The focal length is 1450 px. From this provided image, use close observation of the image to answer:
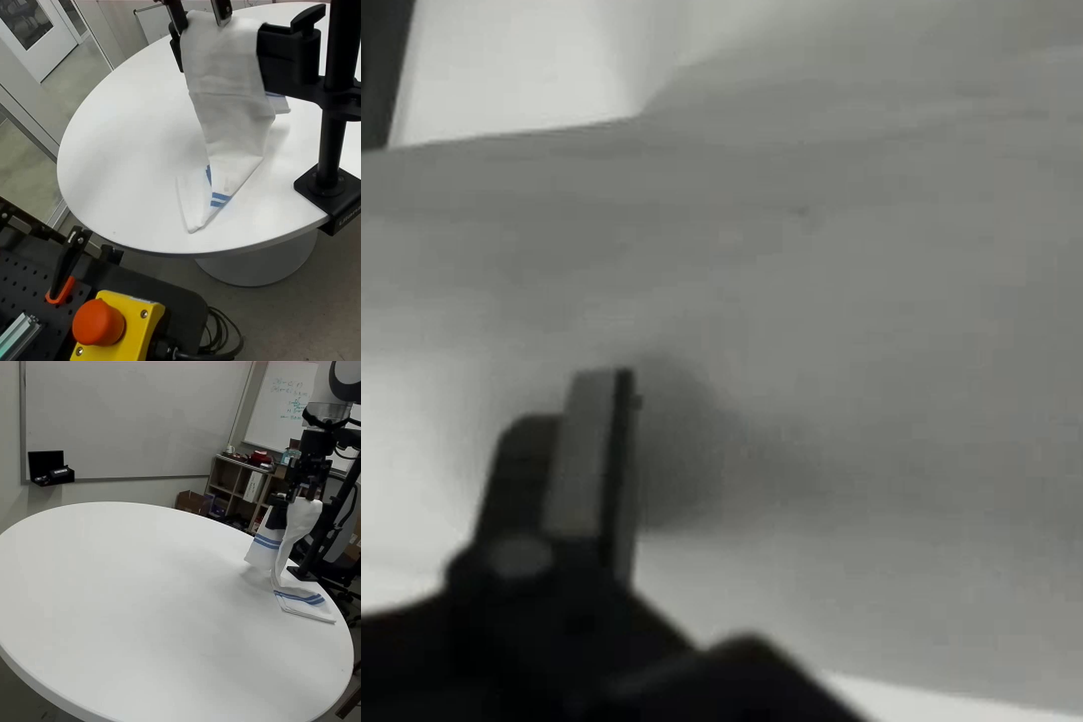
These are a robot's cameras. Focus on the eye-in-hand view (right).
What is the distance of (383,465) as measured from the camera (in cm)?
17.8

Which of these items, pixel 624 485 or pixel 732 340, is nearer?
pixel 624 485

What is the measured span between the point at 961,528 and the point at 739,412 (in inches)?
1.07

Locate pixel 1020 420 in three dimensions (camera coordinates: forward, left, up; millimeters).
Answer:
(160, -33, -6)

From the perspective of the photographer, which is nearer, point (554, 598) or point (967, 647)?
point (554, 598)

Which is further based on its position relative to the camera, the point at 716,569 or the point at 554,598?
the point at 716,569

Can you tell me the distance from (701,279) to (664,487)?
0.026 metres

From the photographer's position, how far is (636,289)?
0.572ft

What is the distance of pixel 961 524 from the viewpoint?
15.7 centimetres

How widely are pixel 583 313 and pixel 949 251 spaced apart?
44mm

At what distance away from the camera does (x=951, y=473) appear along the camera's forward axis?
0.519ft

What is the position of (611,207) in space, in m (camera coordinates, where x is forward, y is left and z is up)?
(0.189, 0.015, 0.020)

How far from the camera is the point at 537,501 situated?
137mm

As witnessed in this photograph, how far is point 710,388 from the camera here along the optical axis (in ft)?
0.540

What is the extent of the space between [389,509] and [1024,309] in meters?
0.080

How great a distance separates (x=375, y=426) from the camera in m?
0.176

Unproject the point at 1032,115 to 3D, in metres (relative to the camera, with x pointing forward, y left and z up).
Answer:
(0.196, -0.042, 0.033)

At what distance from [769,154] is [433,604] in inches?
3.76

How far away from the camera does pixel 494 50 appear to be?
41.4 centimetres

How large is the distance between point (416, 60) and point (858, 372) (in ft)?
0.954

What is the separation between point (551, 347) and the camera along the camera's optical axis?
171mm
